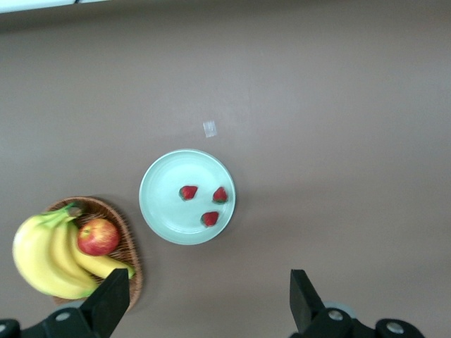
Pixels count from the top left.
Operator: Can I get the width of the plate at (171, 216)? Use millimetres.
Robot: approx. 197 millimetres
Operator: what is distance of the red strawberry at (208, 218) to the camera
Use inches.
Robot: approx. 22.2 inches
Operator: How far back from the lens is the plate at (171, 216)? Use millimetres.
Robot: approx. 584 millimetres
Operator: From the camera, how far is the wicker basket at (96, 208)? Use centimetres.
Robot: approx. 56.8 centimetres
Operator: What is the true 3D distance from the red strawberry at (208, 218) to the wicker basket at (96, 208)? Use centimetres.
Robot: approx. 23.7 centimetres
